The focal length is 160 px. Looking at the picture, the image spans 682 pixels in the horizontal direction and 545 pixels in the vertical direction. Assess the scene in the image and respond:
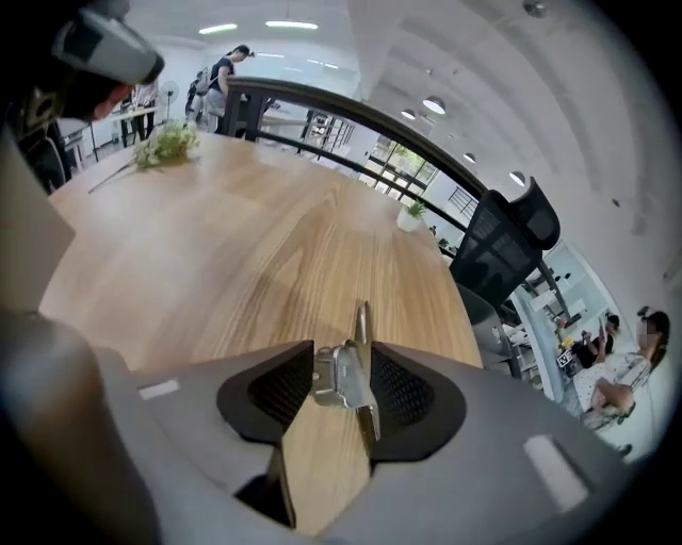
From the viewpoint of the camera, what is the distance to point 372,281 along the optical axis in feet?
0.840

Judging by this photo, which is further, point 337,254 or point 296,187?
point 296,187

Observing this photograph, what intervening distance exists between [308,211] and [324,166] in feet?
1.181

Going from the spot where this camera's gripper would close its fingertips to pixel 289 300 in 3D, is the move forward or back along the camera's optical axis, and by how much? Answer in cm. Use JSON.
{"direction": "forward", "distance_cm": 7.7}

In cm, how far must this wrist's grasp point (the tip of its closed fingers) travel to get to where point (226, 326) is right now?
11.3

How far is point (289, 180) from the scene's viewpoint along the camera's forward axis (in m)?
0.378

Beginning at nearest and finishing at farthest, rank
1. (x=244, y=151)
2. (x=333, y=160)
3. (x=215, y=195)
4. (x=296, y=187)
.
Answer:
1. (x=215, y=195)
2. (x=296, y=187)
3. (x=244, y=151)
4. (x=333, y=160)

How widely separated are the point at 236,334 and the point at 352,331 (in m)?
0.129

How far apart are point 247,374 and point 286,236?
0.219 metres

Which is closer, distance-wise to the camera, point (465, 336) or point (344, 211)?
point (465, 336)

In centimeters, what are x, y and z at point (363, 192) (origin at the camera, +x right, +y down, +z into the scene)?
(8.2, -25.2, 51.5)

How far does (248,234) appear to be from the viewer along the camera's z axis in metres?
0.221

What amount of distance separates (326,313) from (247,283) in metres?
0.102

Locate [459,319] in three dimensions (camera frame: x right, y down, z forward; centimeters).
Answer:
(24.9, 11.1, 27.9)

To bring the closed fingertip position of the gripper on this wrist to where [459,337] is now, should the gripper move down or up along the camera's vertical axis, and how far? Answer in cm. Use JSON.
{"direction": "down", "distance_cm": 8.2}

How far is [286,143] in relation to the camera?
0.585m

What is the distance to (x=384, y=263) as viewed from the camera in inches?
11.77

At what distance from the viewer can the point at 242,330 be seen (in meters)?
0.143

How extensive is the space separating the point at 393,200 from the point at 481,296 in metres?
0.547

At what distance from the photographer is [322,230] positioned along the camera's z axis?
0.959 feet

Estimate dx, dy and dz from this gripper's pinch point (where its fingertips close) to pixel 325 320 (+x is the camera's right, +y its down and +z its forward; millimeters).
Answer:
(-10, 12, 78)

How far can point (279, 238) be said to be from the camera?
239 mm

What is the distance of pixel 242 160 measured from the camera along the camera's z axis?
372 mm

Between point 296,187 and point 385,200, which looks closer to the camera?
point 296,187

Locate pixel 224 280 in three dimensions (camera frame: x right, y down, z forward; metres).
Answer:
(-0.136, 0.017, 0.166)

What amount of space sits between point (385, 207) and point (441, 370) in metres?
0.511

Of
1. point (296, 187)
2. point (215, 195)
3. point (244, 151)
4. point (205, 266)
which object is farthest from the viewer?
point (244, 151)
